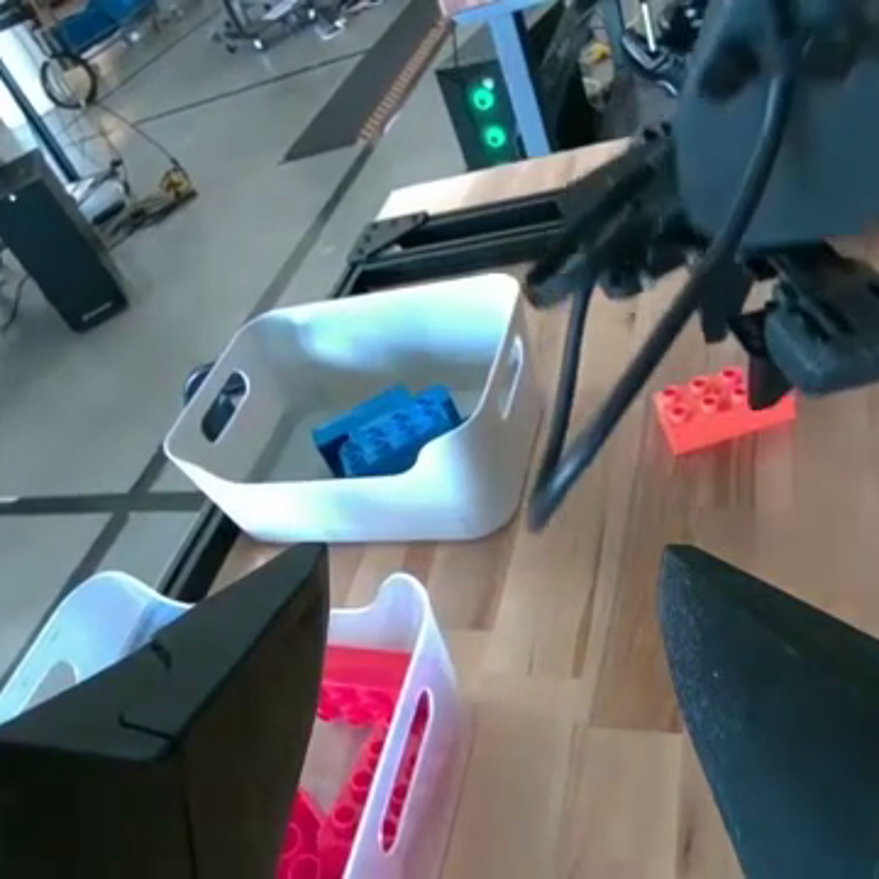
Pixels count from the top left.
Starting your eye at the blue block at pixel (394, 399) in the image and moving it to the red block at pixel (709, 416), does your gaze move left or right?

right

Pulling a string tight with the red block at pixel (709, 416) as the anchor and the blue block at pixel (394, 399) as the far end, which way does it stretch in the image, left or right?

left

